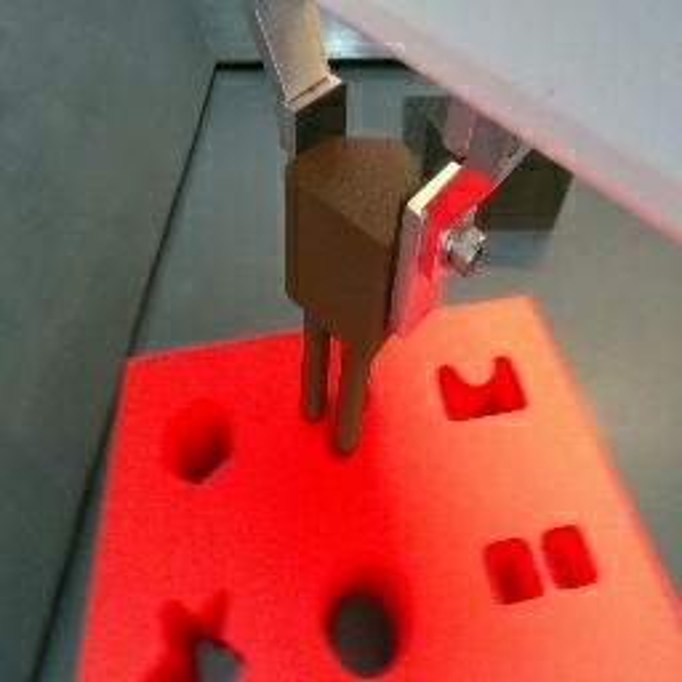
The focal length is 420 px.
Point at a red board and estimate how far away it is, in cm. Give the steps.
Location: (499, 536)
Edge pixels: (107, 490), (622, 490)
Size in the image = 622 - 107 = 515 px
Physical size ≈ 23.3 cm
Depth = focal length · physical size / size in the image = 420 · 23.3 / 515 = 19.0 cm
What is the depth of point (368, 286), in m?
0.126
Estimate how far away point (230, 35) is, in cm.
48.5
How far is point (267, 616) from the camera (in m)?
0.163
